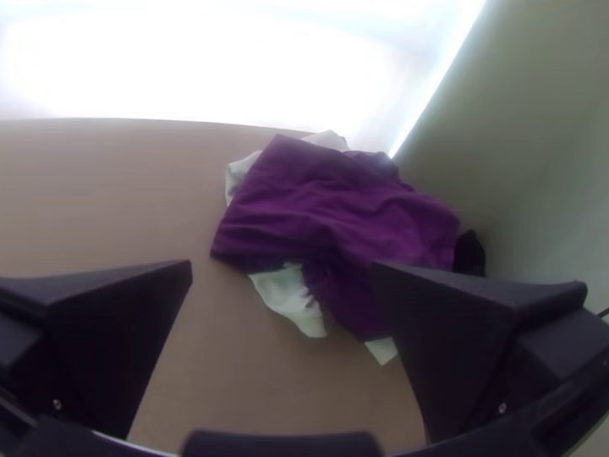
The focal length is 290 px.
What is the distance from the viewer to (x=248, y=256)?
12.45 inches

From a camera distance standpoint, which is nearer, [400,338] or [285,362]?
[400,338]

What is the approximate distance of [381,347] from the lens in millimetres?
305

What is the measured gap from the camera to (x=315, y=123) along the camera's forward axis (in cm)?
73.3

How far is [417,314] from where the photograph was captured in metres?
0.080

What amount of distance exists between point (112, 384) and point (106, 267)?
0.286m

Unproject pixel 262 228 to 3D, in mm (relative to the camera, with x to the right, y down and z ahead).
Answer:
(-44, 0, 303)

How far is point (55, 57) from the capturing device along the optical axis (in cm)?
41.6

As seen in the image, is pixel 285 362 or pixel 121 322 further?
pixel 285 362

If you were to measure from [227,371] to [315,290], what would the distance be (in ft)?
0.411

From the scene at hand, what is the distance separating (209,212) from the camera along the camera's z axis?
0.360 m

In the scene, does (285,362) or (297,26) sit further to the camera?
(297,26)

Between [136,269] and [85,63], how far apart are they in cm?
72.9

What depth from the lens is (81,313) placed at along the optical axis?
0.046 m

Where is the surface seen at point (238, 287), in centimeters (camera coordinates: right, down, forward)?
(-7.3, 6.8, 32.1)

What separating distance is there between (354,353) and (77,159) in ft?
1.541

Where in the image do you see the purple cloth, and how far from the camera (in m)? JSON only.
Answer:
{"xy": [332, 207], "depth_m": 0.323}

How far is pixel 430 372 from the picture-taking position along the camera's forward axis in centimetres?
7.1
